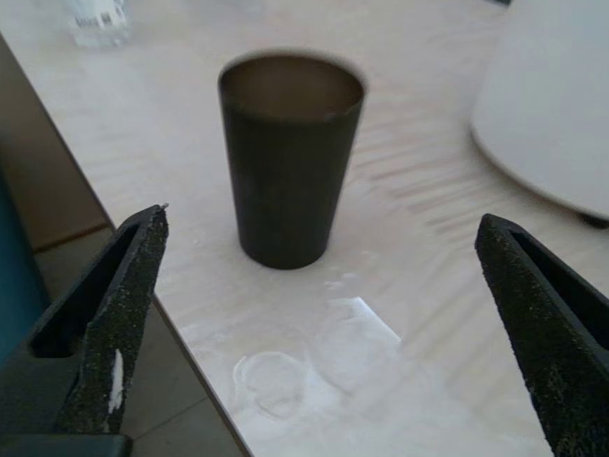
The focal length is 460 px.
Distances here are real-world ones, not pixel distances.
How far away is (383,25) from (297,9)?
141 mm

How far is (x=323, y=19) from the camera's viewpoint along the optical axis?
2.246 ft

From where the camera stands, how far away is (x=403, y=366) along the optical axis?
259mm

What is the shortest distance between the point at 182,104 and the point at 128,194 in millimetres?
158

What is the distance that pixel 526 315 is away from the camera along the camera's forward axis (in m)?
0.104

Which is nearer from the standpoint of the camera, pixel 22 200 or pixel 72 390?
pixel 72 390

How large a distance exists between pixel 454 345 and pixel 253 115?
0.175 metres

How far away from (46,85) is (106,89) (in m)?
0.073

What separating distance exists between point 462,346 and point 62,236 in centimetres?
135.4

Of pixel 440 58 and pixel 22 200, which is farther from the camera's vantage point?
pixel 22 200

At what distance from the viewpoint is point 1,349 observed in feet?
1.853

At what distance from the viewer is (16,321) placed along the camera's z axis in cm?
60.0

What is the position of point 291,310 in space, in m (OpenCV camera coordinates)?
(-0.008, 0.051, 0.282)

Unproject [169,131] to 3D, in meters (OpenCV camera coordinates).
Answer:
(-0.129, -0.093, 0.432)

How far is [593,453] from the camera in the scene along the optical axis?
8.0 cm

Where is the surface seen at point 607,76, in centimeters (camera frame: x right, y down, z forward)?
(19.1, -9.6, 29.8)

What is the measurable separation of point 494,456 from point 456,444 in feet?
0.060

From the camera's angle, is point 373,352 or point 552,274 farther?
point 373,352

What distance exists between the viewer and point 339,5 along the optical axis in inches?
28.82

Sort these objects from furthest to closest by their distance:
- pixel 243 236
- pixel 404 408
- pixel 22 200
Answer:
1. pixel 22 200
2. pixel 243 236
3. pixel 404 408

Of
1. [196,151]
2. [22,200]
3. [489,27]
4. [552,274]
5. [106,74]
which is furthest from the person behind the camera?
[22,200]

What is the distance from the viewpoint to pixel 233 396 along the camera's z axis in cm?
23.9

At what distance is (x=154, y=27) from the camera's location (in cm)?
64.0
